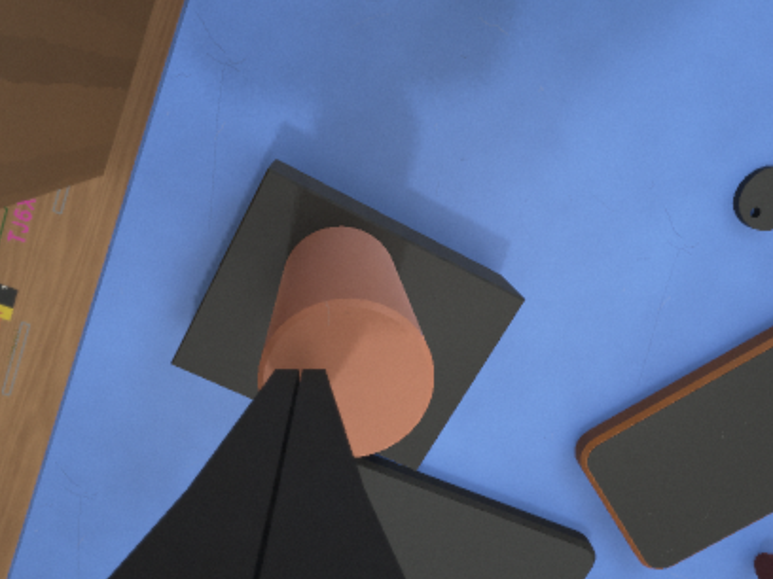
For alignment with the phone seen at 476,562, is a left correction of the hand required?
No.
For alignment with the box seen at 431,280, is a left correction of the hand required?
No.
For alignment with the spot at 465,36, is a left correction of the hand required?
No.
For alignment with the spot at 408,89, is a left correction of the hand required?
No.
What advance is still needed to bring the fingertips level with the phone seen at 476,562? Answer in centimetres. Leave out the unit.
8.4
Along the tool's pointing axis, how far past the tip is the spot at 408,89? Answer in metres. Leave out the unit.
0.092
